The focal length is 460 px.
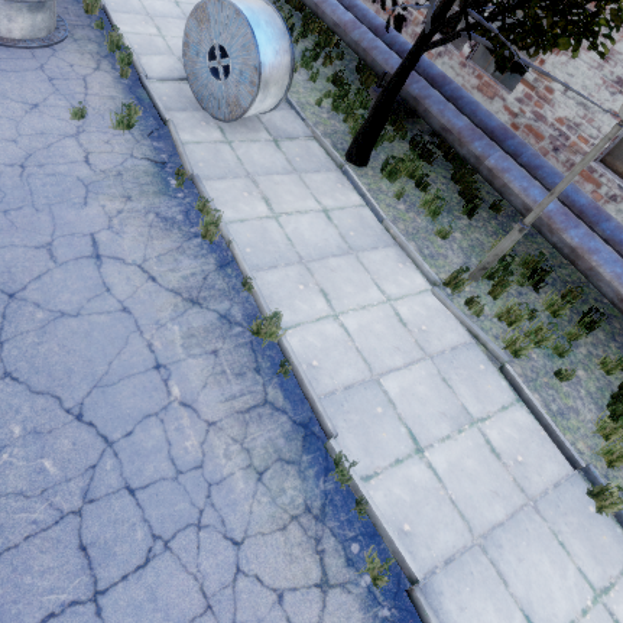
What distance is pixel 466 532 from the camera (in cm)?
550

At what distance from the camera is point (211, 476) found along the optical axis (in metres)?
4.77

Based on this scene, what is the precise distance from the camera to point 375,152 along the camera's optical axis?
9.79m

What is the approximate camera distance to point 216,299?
6019 millimetres

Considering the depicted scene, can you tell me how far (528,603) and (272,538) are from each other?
2744 millimetres

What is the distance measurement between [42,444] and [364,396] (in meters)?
3.62

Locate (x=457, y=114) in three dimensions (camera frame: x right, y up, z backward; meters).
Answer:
(2.91, 3.99, -9.22)

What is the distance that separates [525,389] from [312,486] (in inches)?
140

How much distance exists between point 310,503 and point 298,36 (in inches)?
476

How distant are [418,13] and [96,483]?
14.3m

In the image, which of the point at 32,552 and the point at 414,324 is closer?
the point at 32,552

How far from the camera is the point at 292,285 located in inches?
263

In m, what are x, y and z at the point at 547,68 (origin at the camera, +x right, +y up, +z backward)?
(5.40, 5.65, -10.67)

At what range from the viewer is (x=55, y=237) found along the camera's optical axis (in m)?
5.63

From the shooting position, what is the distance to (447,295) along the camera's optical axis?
7.78 metres

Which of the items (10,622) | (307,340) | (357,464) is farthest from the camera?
(307,340)

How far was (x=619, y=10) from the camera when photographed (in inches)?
216

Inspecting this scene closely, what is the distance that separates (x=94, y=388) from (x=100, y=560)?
157 centimetres

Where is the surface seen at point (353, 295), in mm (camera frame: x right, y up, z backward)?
(595, 276, -6997)

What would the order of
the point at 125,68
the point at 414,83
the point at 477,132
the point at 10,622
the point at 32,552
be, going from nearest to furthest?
the point at 10,622 < the point at 32,552 < the point at 125,68 < the point at 477,132 < the point at 414,83

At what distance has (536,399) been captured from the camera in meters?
7.12

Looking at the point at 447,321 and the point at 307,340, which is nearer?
the point at 307,340

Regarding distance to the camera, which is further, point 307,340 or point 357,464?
point 307,340
